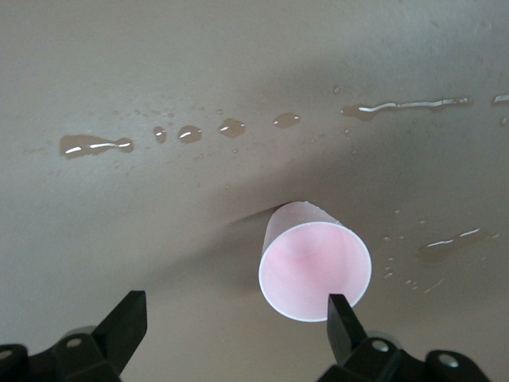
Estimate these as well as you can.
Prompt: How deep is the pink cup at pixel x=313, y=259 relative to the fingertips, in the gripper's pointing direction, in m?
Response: Around 0.125 m.

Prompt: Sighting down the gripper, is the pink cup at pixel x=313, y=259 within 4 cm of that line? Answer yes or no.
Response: No.

